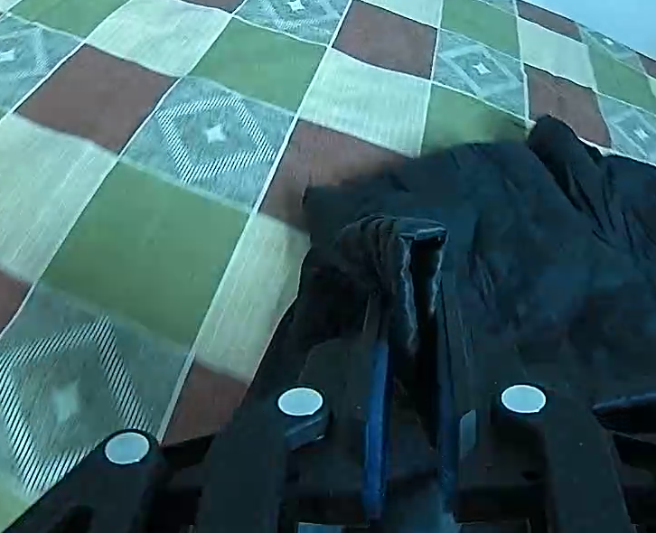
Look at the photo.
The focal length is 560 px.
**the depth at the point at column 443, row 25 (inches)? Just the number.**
22.6

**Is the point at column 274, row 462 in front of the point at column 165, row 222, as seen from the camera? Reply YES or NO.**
YES.

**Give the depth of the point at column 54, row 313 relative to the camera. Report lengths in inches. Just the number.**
10.9

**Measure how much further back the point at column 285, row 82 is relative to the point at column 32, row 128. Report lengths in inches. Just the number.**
3.6

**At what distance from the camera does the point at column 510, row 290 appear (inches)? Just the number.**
13.8

